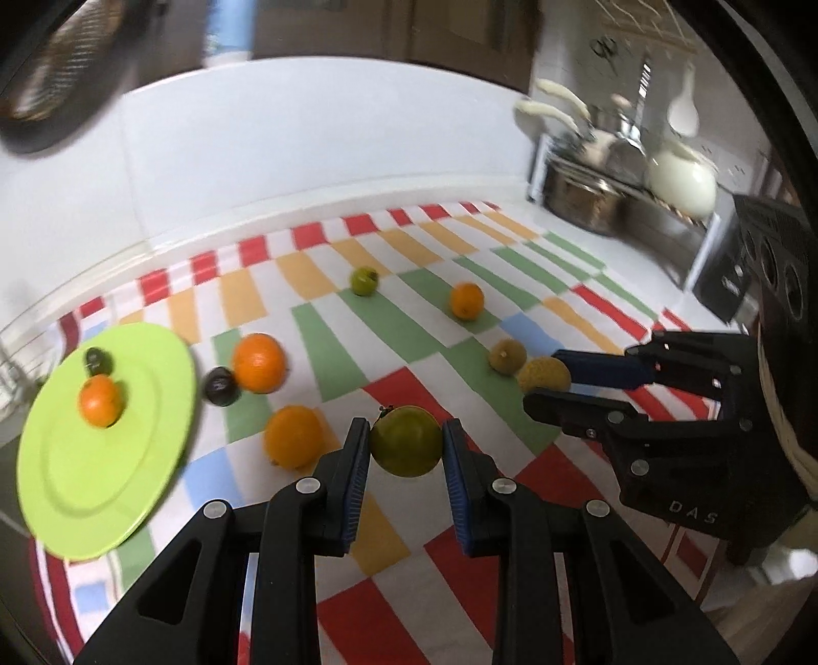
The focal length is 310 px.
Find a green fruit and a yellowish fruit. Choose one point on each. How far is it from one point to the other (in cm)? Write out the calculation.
Green fruit: at (407, 437), depth ≈ 11.4 cm
Yellowish fruit: at (549, 372), depth ≈ 14.8 cm
Offset in the image plane ≈ 7.5 cm
Depth offset = 14.8 − 11.4 = 3.4 cm
Total distance = √(offset in the image plane² + depth offset²) = √(7.5² + 3.4²) = 8.2 cm
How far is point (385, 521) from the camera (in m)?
0.150
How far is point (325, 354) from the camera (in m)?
0.236
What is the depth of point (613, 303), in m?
0.332
